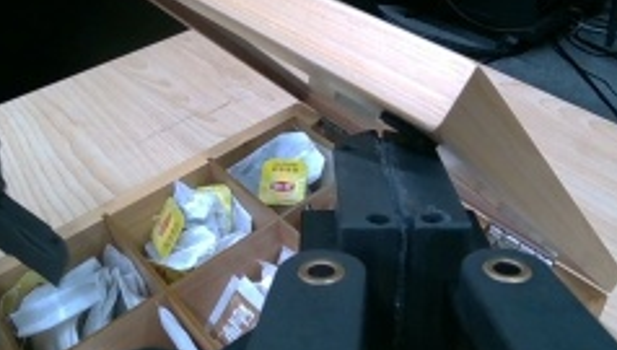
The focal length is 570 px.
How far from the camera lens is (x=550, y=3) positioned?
5.881 ft

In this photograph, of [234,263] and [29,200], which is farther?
[29,200]

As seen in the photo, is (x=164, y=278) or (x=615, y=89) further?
(x=615, y=89)

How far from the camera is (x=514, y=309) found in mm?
62

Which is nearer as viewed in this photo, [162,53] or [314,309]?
[314,309]

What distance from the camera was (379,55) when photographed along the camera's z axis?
0.282 ft

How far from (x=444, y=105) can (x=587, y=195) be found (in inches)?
15.02

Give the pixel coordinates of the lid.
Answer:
[304, 35]

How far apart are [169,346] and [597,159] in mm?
348

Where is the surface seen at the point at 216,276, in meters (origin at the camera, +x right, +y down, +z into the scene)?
(-0.047, 0.052, 0.296)

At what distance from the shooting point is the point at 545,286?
66 millimetres

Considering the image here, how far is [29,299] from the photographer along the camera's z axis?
28.8 centimetres

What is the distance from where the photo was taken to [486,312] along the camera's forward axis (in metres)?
0.06

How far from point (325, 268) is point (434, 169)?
0.098 ft

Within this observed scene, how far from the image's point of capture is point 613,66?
171.1cm

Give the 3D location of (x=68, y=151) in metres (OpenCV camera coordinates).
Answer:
(-0.204, -0.021, 0.490)

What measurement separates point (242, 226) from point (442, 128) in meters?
0.27

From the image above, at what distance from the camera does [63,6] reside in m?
1.02
